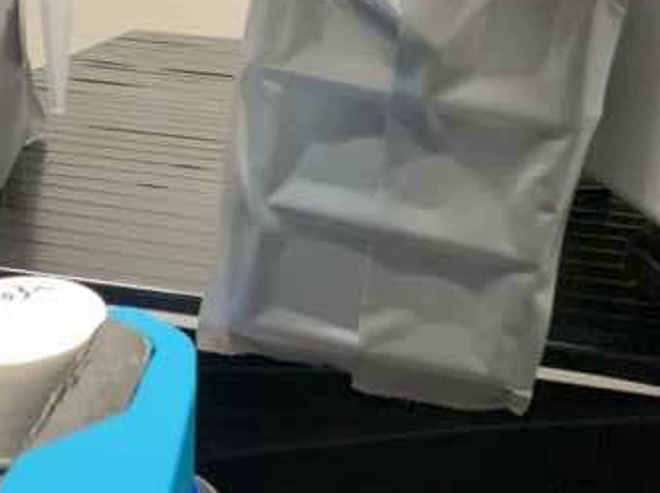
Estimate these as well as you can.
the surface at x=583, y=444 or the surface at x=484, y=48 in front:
the surface at x=484, y=48
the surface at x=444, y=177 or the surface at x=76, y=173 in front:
the surface at x=444, y=177
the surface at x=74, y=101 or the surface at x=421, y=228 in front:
the surface at x=421, y=228
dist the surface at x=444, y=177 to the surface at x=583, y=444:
12.8 in
